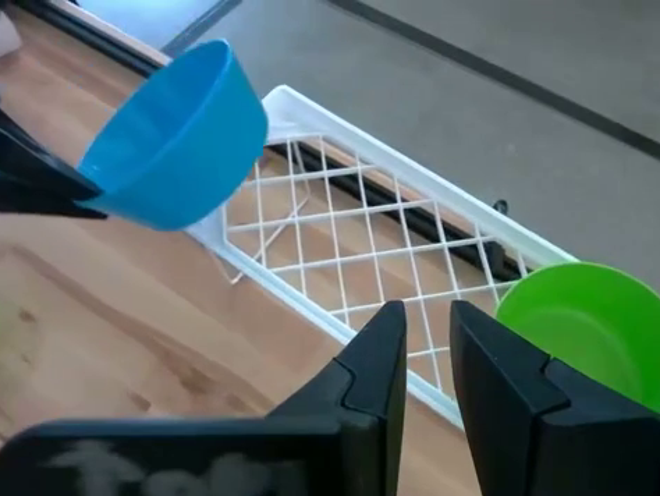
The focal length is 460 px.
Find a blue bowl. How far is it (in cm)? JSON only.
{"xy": [171, 153], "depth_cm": 21.2}
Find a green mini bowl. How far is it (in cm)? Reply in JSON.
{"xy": [581, 308], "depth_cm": 27.8}
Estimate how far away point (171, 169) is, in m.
0.216
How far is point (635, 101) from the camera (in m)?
1.678
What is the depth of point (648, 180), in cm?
152.3
